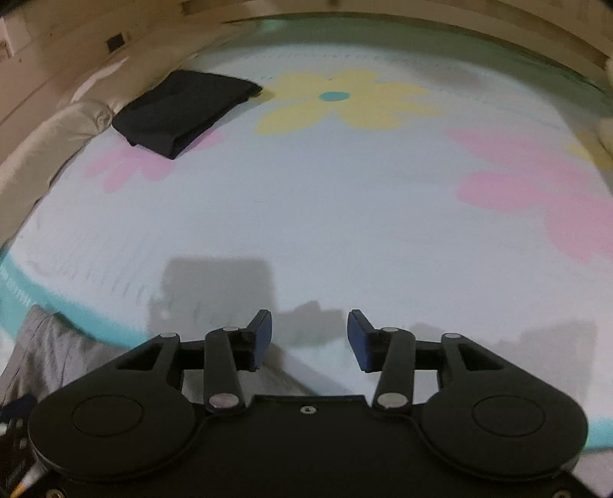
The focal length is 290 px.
[request] Under 600 millimeters from the camera, the spot at <76, 194>? Yes or no?
[reply] Yes.
[request] Report the depth value at the spot at <134, 116>.
[reply] 402 millimeters.
[request] What's the depth to the folded black garment at <184, 111>?
[reply] 385 millimeters.
[request] how far apart the spot at <240, 487> and the folded black garment at <184, 111>
[reply] 483 millimeters.
[request] Let me know the depth of the spot at <240, 487>.
[reply] 35 millimeters.
